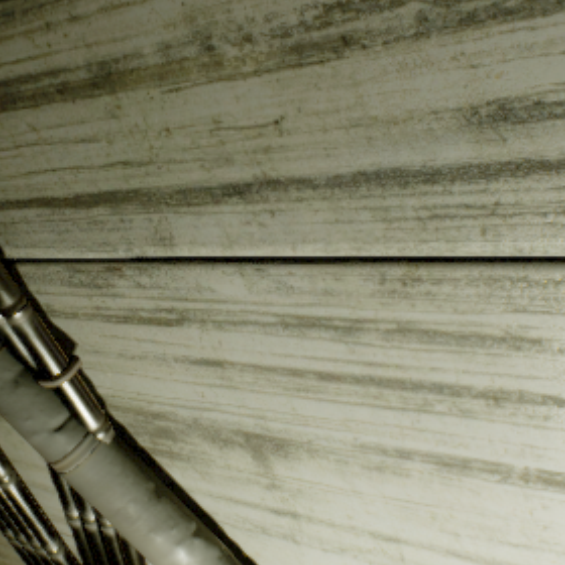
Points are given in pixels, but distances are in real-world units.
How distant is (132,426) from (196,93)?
1.53m

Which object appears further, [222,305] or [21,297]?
[21,297]

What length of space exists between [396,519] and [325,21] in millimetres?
1637

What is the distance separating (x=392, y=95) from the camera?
1.33 metres

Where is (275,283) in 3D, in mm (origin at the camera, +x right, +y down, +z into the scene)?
(-33, -3, 1774)

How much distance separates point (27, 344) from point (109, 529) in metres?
1.16

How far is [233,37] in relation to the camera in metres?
1.35

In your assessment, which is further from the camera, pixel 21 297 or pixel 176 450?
pixel 176 450

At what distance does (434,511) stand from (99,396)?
1.25 meters

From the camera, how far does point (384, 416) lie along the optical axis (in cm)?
196

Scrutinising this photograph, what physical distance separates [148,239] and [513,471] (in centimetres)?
118

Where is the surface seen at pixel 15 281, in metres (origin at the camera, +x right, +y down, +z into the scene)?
(-0.98, 0.00, 2.22)

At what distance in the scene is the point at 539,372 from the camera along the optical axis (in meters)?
1.66

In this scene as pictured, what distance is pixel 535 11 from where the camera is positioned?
116cm

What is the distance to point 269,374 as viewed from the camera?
6.65 ft

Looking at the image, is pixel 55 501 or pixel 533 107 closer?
pixel 533 107

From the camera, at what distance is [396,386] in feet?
6.10

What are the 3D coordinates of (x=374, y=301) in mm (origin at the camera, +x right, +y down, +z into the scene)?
(214, 42, 1694)

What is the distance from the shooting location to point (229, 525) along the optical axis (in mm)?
2736

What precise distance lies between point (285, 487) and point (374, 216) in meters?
1.24

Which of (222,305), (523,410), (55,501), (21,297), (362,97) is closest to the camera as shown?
(362,97)

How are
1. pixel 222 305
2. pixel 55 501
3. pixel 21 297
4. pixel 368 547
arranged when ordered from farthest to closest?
pixel 55 501
pixel 368 547
pixel 21 297
pixel 222 305

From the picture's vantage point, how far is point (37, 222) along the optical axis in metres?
1.97
